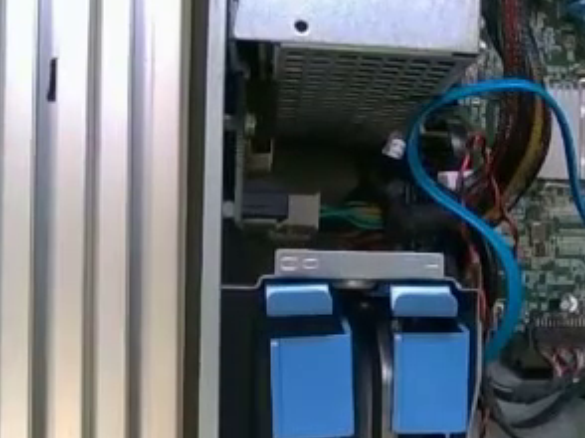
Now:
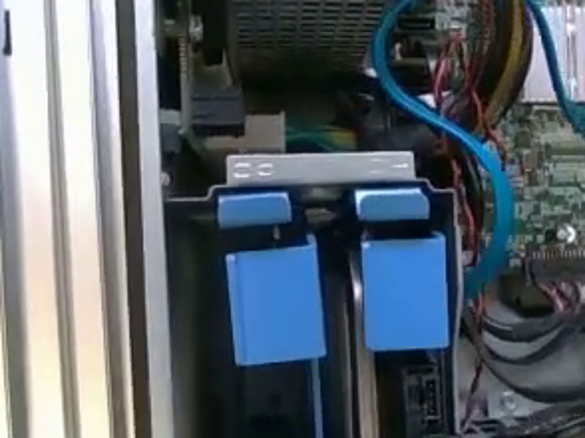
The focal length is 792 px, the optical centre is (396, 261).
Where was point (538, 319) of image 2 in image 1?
[537, 382]
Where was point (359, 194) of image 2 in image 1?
[394, 290]
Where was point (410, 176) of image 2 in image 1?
[440, 275]
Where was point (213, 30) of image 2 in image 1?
[264, 121]
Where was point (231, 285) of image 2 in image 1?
[273, 367]
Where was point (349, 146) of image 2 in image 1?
[378, 227]
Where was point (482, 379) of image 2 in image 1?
out of view
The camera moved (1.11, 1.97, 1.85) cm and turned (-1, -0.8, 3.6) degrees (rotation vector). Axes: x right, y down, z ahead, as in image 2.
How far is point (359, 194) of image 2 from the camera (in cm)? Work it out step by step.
In image 1: (394, 290)
Lens distortion: small
Corrected for the turn = (394, 290) rotated by (1, 0.8, -3.6) degrees = (406, 276)
Disparity in y = 276 - 194 = 82 px
Pixels from centre = 276 - 261 = 15 px
Depth = (focal length * move down - pixels from centre * move ahead) / disparity = (792 * 1.97 - 15 * 1.85) / 82 = (1560.24 - 27.75) / 82 = 1532.49 / 82 = 18.7 cm
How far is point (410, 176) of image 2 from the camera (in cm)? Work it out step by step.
In image 1: (440, 275)
Lens distortion: small
Corrected for the turn = (440, 275) rotated by (1, 0.8, -3.6) degrees = (451, 258)
Disparity in y = 258 - 176 = 82 px
Pixels from centre = 258 - 261 = -3 px
Depth = (focal length * move down - pixels from centre * move ahead) / disparity = (792 * 1.97 - (-3) * 1.85) / 82 = (1560.24 - (-5.55)) / 82 = 1565.79 / 82 = 19.1 cm
